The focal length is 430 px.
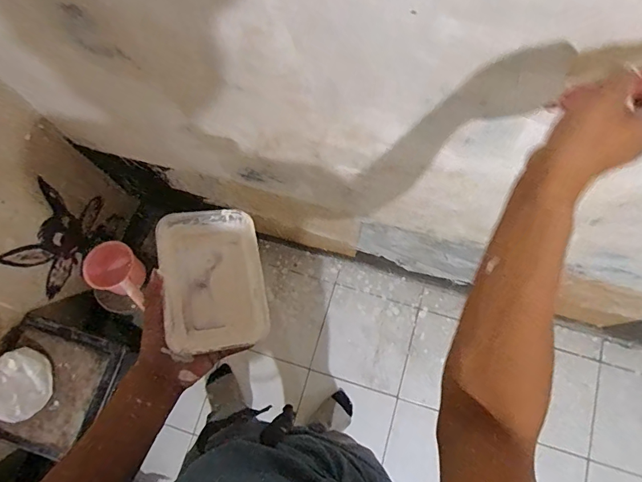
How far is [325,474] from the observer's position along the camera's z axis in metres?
0.482

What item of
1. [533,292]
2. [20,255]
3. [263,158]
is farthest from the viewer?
[20,255]

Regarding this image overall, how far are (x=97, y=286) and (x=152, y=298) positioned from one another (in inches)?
30.73

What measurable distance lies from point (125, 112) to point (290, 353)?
2.783ft

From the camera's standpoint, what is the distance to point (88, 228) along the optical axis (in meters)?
1.215

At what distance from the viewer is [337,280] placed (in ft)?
4.705

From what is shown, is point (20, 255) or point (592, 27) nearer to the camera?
point (592, 27)

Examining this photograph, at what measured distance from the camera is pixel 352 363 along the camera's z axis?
1.372m

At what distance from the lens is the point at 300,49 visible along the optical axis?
532 mm

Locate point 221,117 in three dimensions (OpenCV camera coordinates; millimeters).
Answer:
(-178, -222, 766)

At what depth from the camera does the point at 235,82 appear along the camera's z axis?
636 mm

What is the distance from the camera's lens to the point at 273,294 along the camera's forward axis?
139.9 cm

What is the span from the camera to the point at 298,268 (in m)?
1.445

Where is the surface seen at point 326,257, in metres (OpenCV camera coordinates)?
(0.019, 0.057, 1.456)

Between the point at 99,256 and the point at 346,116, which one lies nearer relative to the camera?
the point at 346,116

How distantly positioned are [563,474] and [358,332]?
72.2cm

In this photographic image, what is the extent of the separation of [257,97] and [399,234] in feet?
1.767

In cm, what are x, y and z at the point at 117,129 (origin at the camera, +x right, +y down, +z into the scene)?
(-49.2, -26.9, 103.1)

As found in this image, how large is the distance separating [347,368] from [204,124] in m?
0.902

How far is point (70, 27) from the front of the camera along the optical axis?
67.0 centimetres

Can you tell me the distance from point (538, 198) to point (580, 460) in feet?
4.163

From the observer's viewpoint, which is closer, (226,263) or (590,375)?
(226,263)

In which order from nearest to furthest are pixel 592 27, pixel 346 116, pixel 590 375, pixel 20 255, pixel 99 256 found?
1. pixel 592 27
2. pixel 346 116
3. pixel 20 255
4. pixel 99 256
5. pixel 590 375
